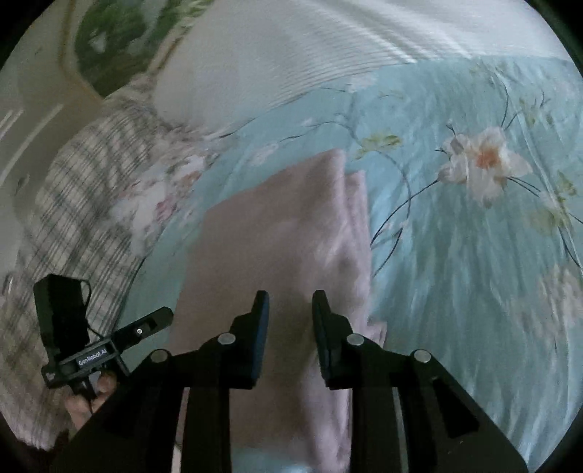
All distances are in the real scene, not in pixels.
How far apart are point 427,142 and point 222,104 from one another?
20.68 inches

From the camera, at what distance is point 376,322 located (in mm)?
146

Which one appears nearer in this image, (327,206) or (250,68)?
(327,206)

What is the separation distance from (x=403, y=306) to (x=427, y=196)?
0.110 metres

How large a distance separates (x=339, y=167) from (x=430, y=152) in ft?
0.375

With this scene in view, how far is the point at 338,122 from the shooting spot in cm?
31.3

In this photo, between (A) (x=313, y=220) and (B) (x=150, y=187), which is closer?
(A) (x=313, y=220)

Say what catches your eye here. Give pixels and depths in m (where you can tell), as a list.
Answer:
- checked cloth [91,175]
- pink garment [292,226]: 0.184 m
- bedspread [474,255]: 0.120 m

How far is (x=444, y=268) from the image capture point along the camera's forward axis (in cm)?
13.5

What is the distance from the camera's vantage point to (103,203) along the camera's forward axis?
0.507 metres

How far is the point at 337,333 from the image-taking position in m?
0.084

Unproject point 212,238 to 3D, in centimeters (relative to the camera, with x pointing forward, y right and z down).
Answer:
(27.0, -9.6, -0.2)

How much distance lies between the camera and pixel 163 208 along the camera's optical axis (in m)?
0.571

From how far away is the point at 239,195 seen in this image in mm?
312

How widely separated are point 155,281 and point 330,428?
0.464 m

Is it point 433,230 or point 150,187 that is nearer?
point 433,230

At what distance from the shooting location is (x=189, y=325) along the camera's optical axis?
194 millimetres

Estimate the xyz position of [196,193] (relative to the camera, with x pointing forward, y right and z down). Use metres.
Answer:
(0.552, -0.247, -0.126)
